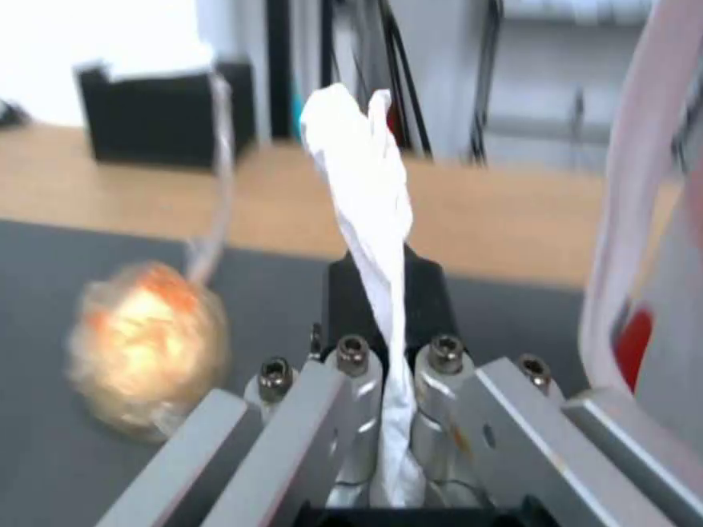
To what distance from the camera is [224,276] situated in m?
0.341

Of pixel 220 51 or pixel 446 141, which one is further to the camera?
pixel 446 141

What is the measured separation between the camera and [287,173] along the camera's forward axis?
0.496 meters

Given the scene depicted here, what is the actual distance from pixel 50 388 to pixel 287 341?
0.516 ft

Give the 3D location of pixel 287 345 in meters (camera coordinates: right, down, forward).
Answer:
(-0.048, 0.045, 0.287)

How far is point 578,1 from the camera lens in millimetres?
2191

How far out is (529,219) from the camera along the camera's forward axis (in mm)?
424

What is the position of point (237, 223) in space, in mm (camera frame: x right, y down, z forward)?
(-119, -32, 403)

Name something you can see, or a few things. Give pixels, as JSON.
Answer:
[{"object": "crumpled white tissue", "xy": [364, 176]}]

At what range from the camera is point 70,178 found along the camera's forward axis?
0.465m

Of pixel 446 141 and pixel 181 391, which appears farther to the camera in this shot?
pixel 446 141

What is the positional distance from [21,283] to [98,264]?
58 millimetres

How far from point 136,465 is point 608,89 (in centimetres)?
307.5

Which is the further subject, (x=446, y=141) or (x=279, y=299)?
(x=446, y=141)

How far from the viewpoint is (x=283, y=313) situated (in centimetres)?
31.1

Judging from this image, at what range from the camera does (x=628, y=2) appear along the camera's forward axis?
85.75 inches

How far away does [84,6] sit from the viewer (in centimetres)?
57.6

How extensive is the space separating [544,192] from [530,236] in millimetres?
102
